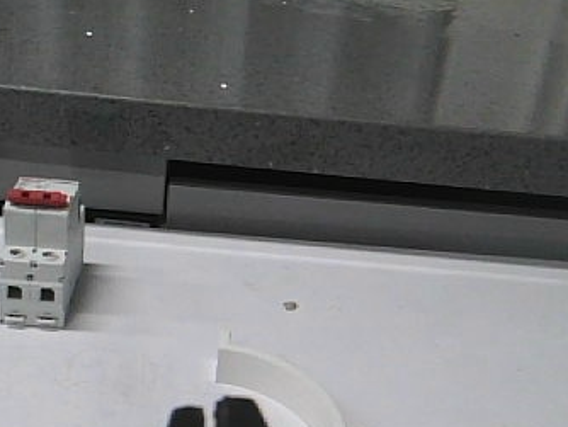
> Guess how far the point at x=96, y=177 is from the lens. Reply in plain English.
Roughly 56.9 centimeters.
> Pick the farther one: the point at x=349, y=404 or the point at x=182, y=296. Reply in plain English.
The point at x=182, y=296, by depth.
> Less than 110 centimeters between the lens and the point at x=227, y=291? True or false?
true
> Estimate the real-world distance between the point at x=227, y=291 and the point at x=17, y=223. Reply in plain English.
Around 13.9 centimeters.
